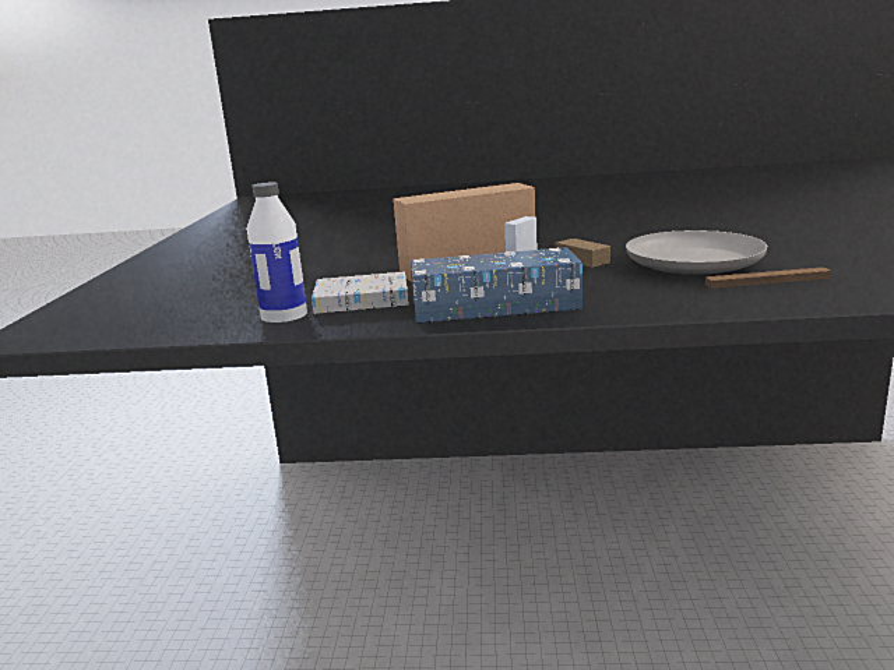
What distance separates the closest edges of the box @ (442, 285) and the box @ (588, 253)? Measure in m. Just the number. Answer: 0.115
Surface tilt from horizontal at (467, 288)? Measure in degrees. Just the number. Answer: 90
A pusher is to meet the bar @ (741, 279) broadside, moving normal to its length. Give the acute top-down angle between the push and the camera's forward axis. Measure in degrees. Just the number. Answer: 4
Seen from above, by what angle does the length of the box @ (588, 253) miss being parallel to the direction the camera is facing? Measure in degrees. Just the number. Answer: 33
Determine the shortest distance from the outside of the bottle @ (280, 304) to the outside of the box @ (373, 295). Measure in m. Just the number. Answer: 0.009
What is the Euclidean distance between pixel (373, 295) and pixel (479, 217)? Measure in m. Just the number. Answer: 0.216
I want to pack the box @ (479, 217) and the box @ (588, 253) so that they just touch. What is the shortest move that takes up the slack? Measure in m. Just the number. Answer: 0.032
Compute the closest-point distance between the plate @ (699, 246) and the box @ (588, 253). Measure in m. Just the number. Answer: 0.022
